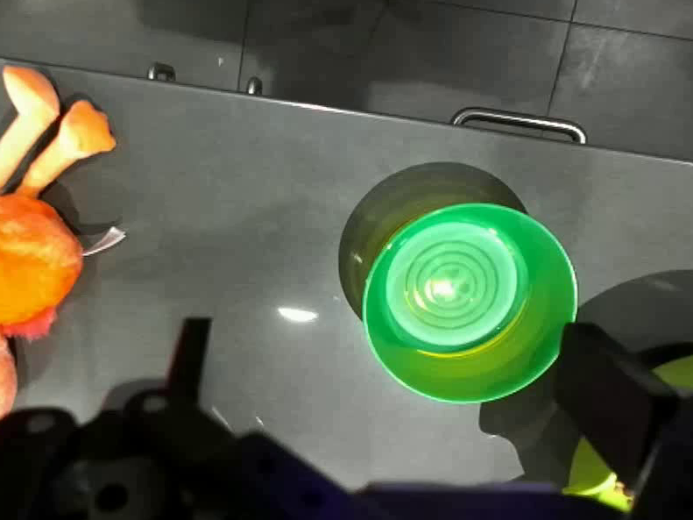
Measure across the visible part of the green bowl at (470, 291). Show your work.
Real span ≈ 12.1 cm
Edges: (425, 396), (511, 208)
Apparent span = √((511 − 425)² + (396 − 208)²) = 207 px
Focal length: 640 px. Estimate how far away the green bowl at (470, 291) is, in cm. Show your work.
Distance = focal length × real span ÷ apparent span = 640 × 12.1 ÷ 207 = 37.4 cm
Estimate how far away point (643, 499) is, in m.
0.086
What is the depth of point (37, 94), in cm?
37.5
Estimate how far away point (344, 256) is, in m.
0.416
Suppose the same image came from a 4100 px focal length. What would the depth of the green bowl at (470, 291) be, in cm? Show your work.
Distance = focal length × real span ÷ apparent span = 4100 × 12.1 ÷ 207 = 239.7 cm
